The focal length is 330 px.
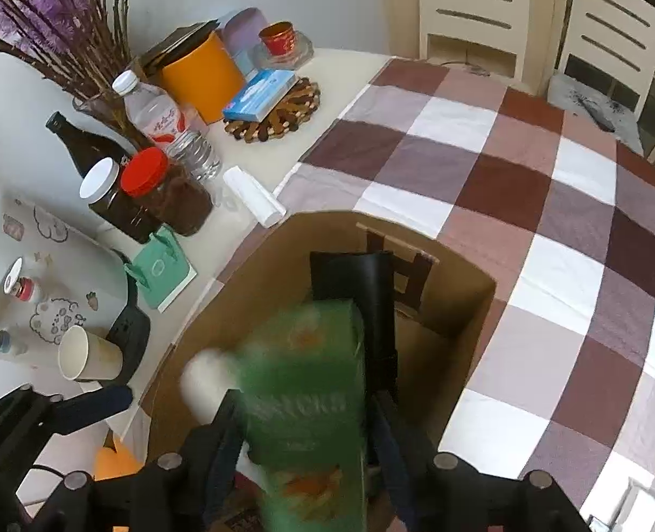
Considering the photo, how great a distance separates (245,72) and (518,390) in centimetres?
56.1

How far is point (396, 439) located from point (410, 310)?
0.619ft

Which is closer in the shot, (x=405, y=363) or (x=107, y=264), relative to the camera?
(x=405, y=363)

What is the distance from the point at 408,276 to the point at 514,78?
884 millimetres

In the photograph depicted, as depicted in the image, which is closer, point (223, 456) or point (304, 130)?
point (223, 456)

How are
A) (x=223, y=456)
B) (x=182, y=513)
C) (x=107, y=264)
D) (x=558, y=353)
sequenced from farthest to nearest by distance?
1. (x=107, y=264)
2. (x=558, y=353)
3. (x=223, y=456)
4. (x=182, y=513)

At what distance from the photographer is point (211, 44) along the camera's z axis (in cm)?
36.7

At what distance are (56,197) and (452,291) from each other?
49.2cm

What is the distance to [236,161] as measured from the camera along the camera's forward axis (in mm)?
426

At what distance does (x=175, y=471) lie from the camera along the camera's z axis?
0.07 m

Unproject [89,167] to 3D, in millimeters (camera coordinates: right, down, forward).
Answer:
(-307, -143, 341)

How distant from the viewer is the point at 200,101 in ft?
1.38

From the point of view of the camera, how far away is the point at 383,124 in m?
0.39

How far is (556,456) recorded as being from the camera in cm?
20.7

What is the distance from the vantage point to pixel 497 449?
0.23 meters

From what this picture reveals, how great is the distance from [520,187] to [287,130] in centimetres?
29.9

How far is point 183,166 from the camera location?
1.137 ft

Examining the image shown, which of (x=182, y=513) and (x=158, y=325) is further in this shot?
(x=158, y=325)

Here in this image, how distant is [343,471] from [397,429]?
1.17 inches

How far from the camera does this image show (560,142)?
330mm

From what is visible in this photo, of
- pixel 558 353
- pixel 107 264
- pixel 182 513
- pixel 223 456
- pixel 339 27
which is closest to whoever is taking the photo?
pixel 182 513

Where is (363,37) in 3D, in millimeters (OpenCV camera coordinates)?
(100, -588, 699)

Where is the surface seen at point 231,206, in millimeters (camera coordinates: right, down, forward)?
(-117, -76, 395)
